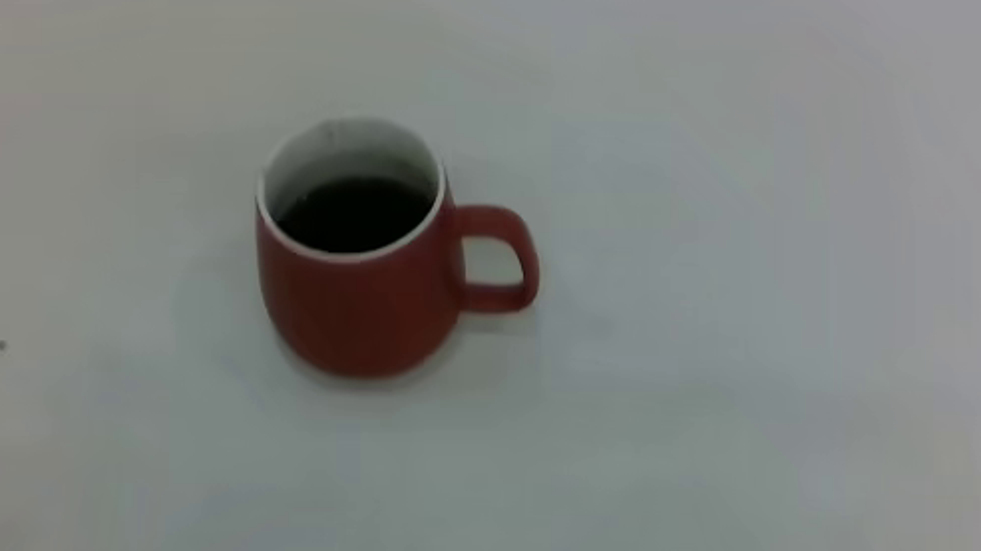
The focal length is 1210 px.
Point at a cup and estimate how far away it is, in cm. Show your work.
Pixel: (359, 285)
Endpoints: (319, 126), (438, 347)
Size in pixels = √((438 − 319)² + (347 − 126)²) = 251 px
Real size ≈ 11.2 cm
Depth = focal length × real size ÷ size in pixels = 1210 × 11.2 ÷ 251 = 54.0 cm
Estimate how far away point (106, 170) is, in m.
0.627
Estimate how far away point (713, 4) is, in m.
0.684
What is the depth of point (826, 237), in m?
0.602
